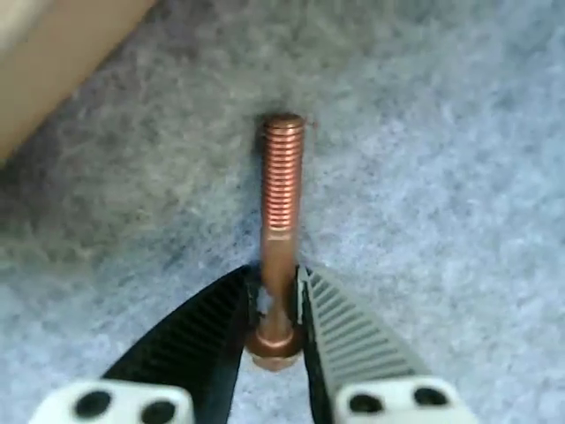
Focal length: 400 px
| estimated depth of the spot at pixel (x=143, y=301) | 125 mm |
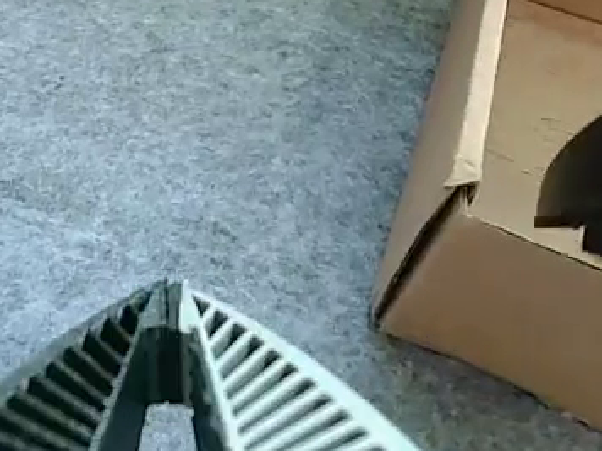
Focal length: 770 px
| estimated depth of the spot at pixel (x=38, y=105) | 221 mm |
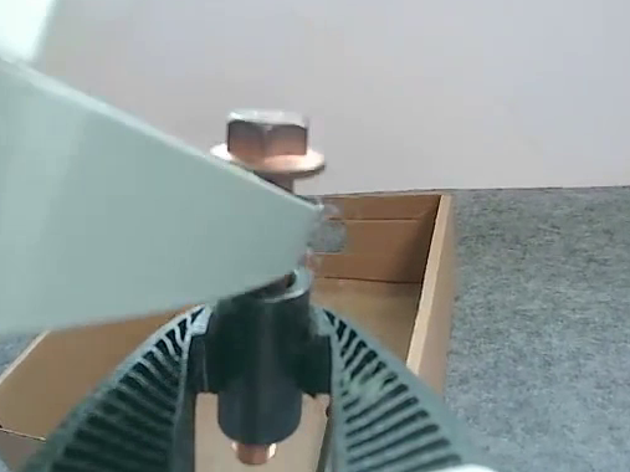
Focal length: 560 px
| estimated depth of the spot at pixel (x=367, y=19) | 374 mm |
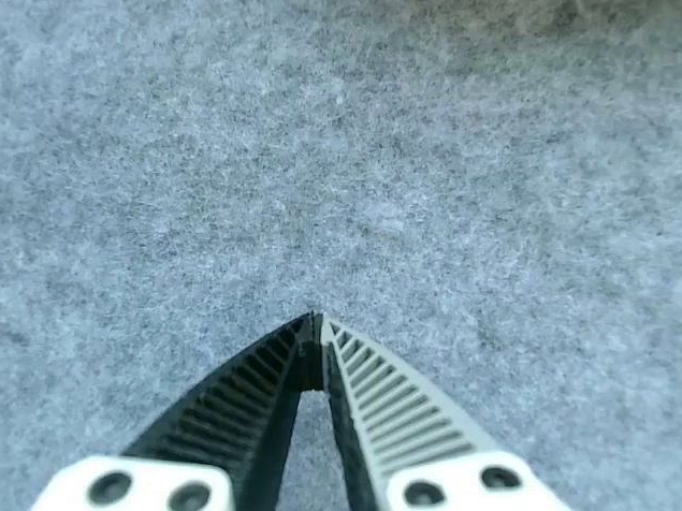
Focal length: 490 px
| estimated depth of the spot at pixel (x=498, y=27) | 131 mm |
